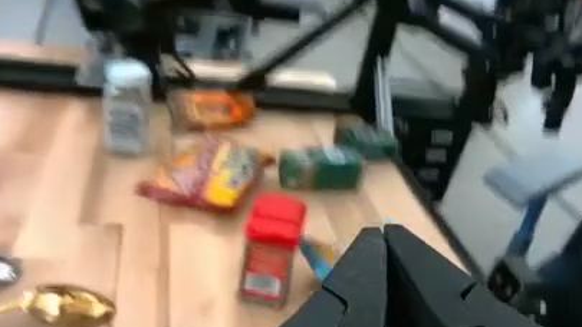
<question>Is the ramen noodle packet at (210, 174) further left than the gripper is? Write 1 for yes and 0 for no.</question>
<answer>1</answer>
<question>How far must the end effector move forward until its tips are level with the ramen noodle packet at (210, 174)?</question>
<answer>0.385 meters</answer>
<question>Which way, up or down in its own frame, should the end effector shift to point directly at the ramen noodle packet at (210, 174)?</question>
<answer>down</answer>
